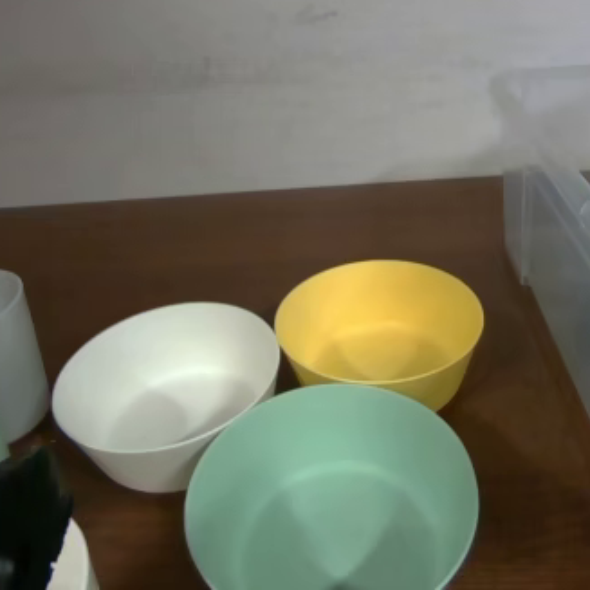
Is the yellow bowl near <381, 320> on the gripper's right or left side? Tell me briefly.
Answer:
Going by the photo, right.
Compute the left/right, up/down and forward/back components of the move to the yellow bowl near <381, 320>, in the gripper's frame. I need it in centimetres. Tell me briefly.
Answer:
It's 2.1 centimeters right, 13.5 centimeters down and 27.0 centimeters forward.
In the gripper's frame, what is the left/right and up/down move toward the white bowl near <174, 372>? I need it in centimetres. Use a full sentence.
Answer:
It's 11.0 centimeters left and 14.8 centimeters down in the gripper's frame.
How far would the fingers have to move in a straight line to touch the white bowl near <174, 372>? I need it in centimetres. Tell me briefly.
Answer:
Roughly 29.3 centimeters.
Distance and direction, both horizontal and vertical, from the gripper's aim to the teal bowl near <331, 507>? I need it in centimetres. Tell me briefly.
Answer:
0.9 centimeters left and 15.4 centimeters down, then it's aligned.
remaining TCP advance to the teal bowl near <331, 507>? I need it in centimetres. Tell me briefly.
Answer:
About 12.9 centimeters, forward only.
